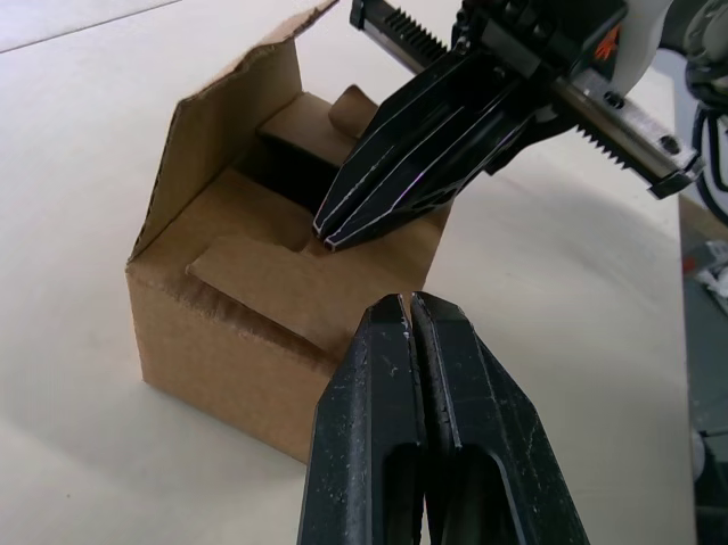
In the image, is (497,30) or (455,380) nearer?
(455,380)

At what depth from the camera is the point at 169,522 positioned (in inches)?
4.99

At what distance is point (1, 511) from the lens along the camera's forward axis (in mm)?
118

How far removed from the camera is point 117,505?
0.126 m

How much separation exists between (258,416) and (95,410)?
0.169 ft

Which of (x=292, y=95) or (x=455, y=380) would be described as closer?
(x=455, y=380)

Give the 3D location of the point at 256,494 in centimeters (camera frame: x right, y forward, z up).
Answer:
(-3.2, 13.7, -6.7)

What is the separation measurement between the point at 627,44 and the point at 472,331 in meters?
0.118

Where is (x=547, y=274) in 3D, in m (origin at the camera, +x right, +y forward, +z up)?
(0.099, 0.241, -0.001)

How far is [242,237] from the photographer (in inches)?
4.55

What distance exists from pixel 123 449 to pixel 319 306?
0.080 m

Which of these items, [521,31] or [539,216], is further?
[539,216]

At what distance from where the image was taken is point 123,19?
0.257m

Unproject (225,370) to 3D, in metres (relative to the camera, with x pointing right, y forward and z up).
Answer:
(-0.036, 0.116, -0.025)

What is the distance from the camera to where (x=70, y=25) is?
24.0cm

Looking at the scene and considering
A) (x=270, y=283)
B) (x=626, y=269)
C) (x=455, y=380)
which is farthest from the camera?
(x=626, y=269)

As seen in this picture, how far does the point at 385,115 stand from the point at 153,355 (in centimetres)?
9.4

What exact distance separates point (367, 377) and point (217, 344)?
0.182 feet

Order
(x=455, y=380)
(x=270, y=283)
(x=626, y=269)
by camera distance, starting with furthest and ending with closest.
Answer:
(x=626, y=269), (x=270, y=283), (x=455, y=380)

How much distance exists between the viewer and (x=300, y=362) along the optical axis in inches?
4.00

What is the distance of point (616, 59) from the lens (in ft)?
0.451

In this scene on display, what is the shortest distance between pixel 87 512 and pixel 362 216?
110 millimetres

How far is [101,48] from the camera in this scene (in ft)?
0.778
